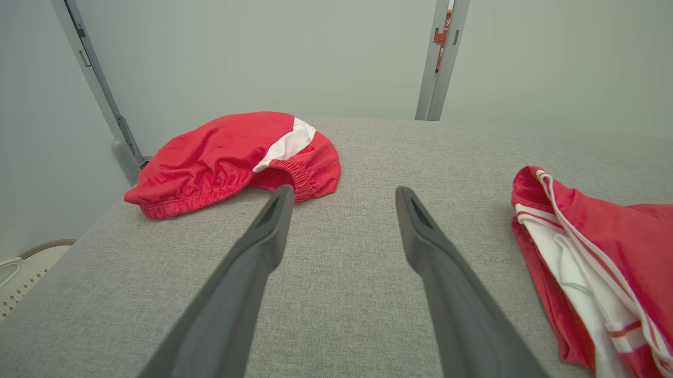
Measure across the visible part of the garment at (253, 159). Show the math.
Real span ≈ 22.1 cm
Opposite edges: (140, 173), (335, 149)
Span in pixels = √((335 - 140)² + (173 - 149)²) = 196 px
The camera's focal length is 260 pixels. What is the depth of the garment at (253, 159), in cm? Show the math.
Distance = focal length · real span / span in pixels = 260 · 22.1 / 196 = 29.3 cm
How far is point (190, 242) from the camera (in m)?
0.235
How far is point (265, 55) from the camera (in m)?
0.712
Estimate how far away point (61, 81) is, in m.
0.512
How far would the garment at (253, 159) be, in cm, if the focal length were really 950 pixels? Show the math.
Distance = focal length · real span / span in pixels = 950 · 22.1 / 196 = 107.1 cm
